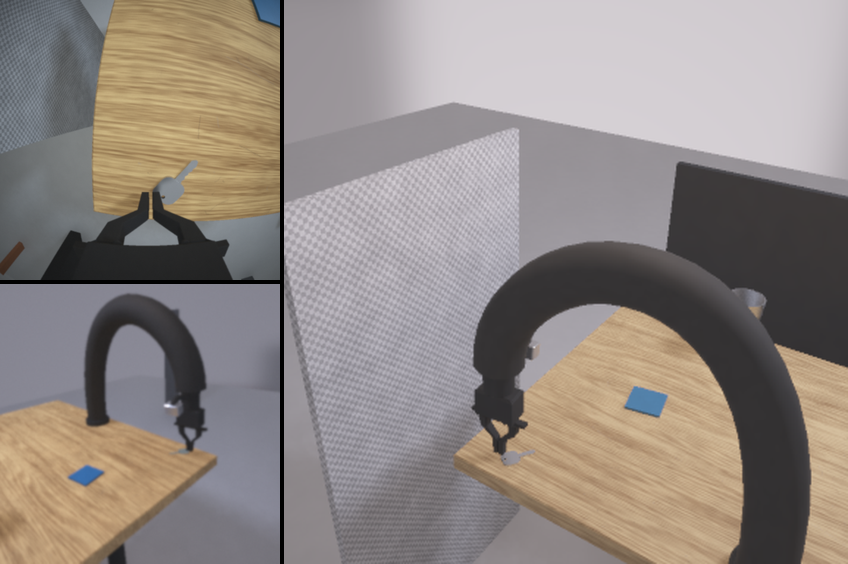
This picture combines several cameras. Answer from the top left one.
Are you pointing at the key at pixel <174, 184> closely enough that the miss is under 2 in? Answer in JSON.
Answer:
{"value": true}
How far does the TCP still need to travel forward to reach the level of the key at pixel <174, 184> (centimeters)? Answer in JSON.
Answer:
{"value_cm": 0.6}
